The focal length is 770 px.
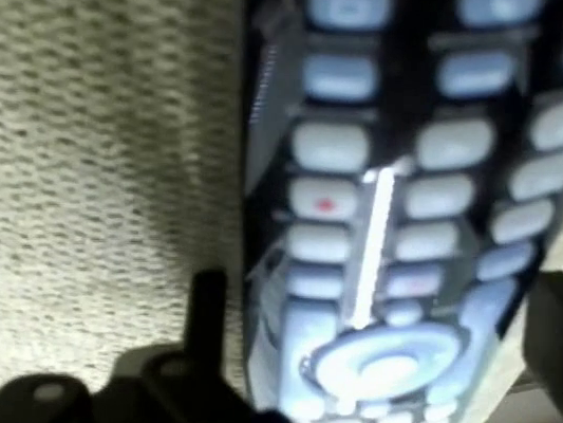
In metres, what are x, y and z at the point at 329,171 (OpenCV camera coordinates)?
(0.007, -0.006, 0.116)

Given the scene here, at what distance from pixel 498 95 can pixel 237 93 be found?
1.48 inches

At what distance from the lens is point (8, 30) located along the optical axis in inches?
4.36

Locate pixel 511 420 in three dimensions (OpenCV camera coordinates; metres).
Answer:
(0.312, 0.284, 1.074)

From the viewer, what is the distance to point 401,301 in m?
0.138

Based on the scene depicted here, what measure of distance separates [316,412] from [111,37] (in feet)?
0.289

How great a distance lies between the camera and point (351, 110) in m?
0.108

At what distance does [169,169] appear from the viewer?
0.131 m

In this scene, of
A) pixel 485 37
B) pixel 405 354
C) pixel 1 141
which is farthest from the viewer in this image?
pixel 405 354

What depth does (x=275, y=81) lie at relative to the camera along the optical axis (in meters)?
0.106

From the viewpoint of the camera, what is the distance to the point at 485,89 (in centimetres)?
10.6

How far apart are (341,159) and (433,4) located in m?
0.027

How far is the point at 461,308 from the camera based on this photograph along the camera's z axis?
5.64 inches

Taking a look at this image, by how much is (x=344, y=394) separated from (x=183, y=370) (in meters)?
0.045

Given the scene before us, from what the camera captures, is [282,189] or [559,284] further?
[559,284]

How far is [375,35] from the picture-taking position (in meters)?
0.099

